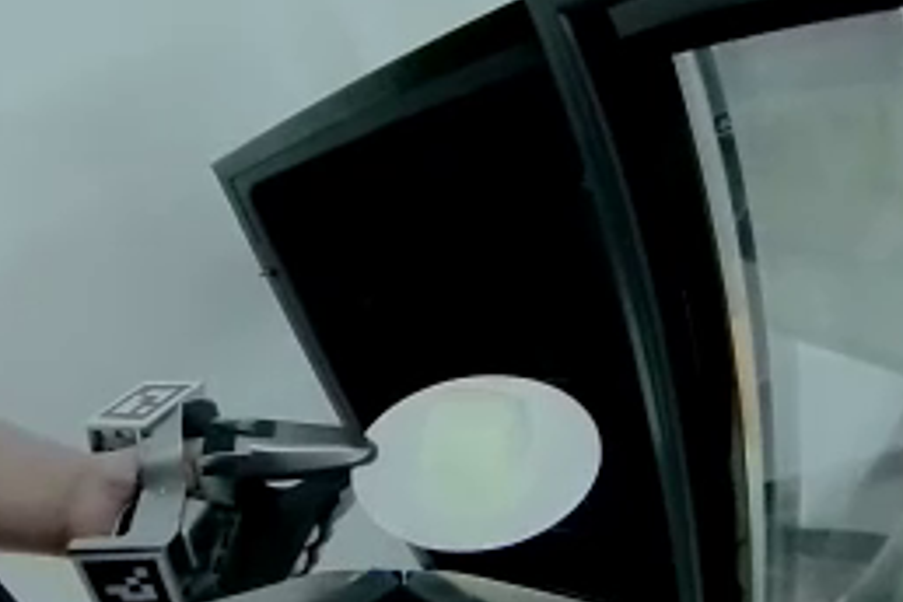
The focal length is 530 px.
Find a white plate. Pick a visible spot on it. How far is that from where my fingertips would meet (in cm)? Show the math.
Where the fingertips would meet: at (366, 572), depth ≈ 10.7 cm
White plate: at (484, 460), depth ≈ 31.1 cm
Ahead = object depth − fingertip depth = 31.1 − 10.7 = 20.4 cm
Right of the fingertips ≈ 5.9 cm
Down from the fingertips ≈ 3.0 cm
Total distance = √(ahead² + right² + down²) = √(20.4² + 5.9² + 3.0²) = 21.4 cm
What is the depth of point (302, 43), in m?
0.828
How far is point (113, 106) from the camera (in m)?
0.672
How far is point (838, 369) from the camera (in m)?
0.159
